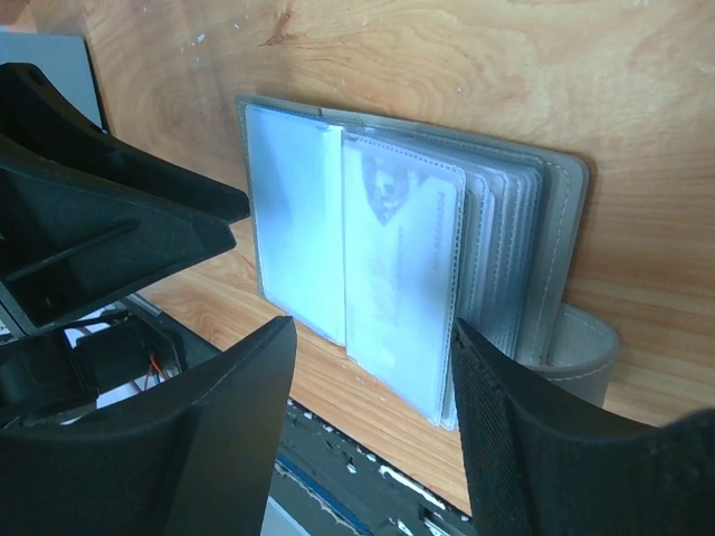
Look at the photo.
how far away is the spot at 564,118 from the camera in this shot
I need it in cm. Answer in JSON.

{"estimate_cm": 11.8}

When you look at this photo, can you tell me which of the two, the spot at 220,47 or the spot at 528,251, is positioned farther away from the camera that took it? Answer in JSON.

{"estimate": "spot at 220,47"}

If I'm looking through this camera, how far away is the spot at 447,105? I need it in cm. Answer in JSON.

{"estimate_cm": 14.4}

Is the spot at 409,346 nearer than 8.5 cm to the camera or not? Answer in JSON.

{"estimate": false}

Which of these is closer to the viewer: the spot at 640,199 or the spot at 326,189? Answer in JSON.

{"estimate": "spot at 640,199"}

